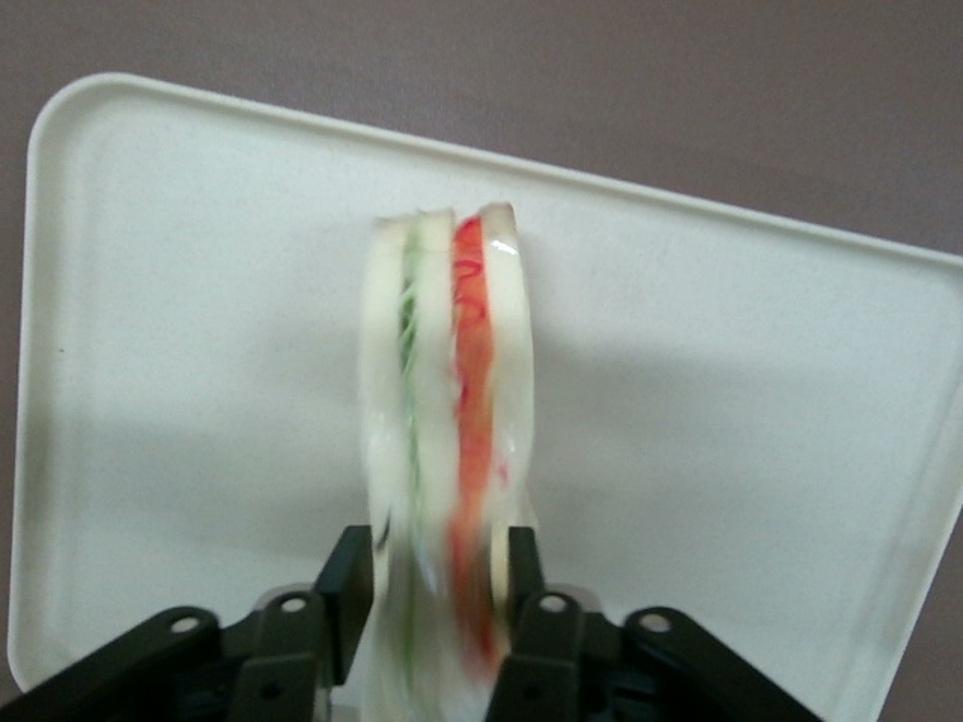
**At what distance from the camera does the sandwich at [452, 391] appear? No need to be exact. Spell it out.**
Sixteen centimetres.

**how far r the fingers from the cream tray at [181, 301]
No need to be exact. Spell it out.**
Fourteen centimetres.

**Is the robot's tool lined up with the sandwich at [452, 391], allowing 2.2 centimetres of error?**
No.

